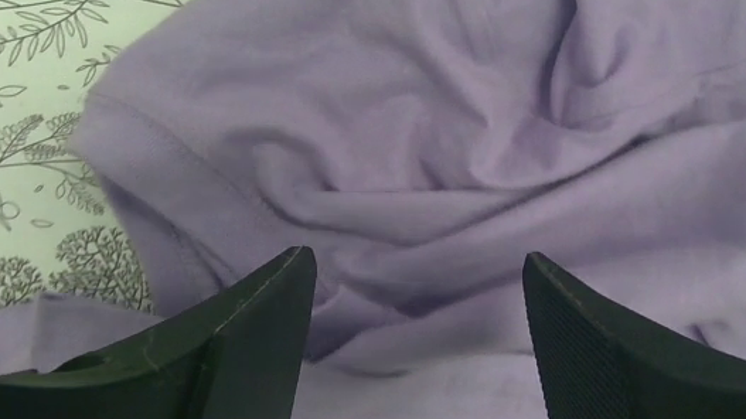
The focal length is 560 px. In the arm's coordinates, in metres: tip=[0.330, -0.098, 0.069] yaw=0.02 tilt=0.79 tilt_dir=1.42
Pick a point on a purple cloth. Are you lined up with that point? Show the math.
Purple cloth: at (428, 102)
Going straight down, the gripper lands at: (396, 238)
Error right in the image ~ 0.012 m
Error up in the image ~ 0.046 m
Image right, in the arm's axes = (cos(yaw), sin(yaw)) = (cos(0.02), sin(0.02)) = (1.000, 0.020)
Image up, in the arm's axes = (-sin(yaw), cos(yaw)) = (-0.020, 1.000)
Move = error right * image right + error up * image up = 0.012 * (1.000, 0.020) + 0.046 * (-0.020, 1.000) = (0.011, 0.046) m
New position = tip + move = (0.330, -0.098) + (0.011, 0.046) = (0.341, -0.052) m
Length of the move = sqrt(0.011**2 + 0.046**2) = 0.047 m
Lined up (within 0.02 m)? 0.047 >= 0.02, so no
